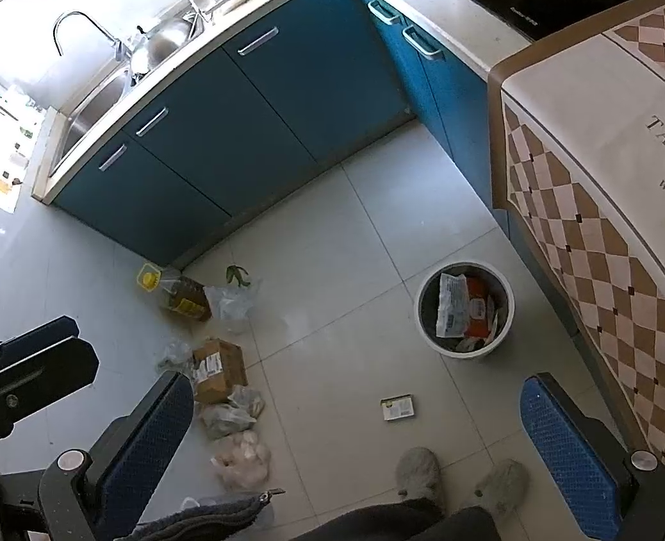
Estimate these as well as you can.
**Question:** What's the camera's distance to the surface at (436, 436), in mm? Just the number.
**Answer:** 1050

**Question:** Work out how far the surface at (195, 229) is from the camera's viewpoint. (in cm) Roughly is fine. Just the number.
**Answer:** 154

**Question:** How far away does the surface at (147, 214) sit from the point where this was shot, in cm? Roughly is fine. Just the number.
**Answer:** 137

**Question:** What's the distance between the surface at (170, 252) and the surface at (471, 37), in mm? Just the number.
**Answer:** 1434

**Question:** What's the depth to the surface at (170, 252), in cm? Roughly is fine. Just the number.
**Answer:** 160

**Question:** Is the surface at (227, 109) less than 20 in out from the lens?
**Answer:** nope

